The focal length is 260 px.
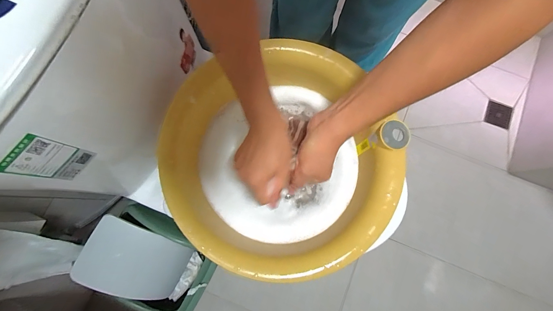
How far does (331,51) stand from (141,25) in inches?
11.90

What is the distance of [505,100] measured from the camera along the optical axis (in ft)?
3.389

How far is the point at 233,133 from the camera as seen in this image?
1.607ft

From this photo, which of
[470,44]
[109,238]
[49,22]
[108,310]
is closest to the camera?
[470,44]

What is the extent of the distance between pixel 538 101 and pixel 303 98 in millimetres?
1045

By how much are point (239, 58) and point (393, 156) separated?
0.282 m

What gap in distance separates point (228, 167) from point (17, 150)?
0.920ft

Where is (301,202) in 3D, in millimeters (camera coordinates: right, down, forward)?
(46, 87, 476)

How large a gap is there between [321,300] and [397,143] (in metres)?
0.692

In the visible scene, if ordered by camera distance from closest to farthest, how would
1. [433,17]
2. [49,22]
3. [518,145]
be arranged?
[433,17], [49,22], [518,145]

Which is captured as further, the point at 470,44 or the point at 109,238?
the point at 109,238

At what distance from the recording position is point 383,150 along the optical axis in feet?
1.393

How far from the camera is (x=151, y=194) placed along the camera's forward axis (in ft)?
1.816

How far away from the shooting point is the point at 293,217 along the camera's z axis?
46.4 cm

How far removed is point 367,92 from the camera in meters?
0.287

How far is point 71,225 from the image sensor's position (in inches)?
23.17

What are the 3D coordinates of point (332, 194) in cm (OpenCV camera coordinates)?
(10.2, 7.1, 46.4)

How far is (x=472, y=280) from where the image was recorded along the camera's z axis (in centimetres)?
103.7

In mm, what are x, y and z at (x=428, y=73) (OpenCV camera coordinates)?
(148, -80, 251)

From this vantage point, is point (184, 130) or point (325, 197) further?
point (325, 197)

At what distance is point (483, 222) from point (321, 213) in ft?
2.730

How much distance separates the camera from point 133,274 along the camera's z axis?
57.9 cm

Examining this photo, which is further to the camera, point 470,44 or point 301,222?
point 301,222
